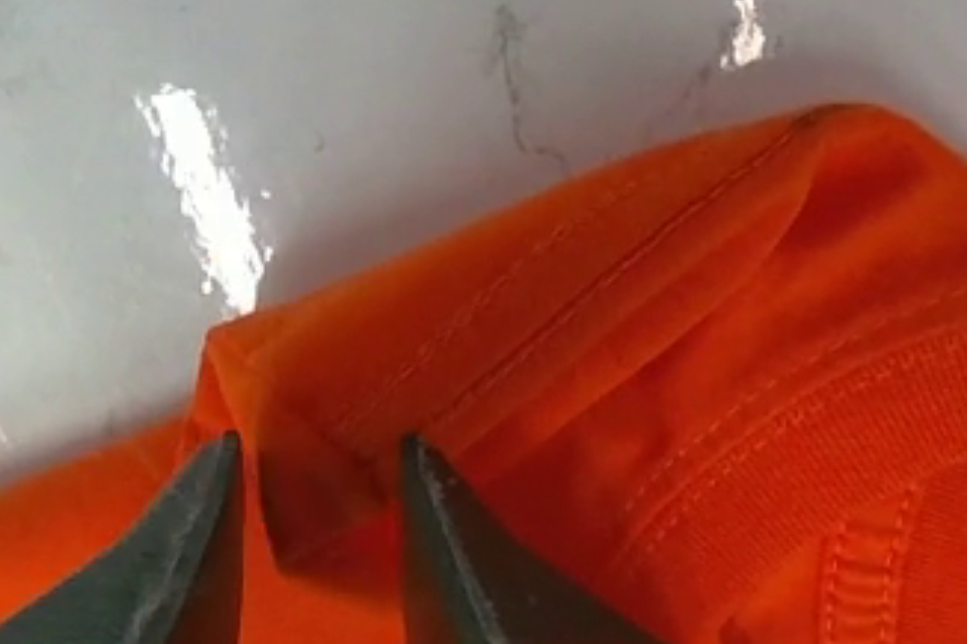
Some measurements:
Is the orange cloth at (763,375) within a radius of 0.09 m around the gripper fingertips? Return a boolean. True
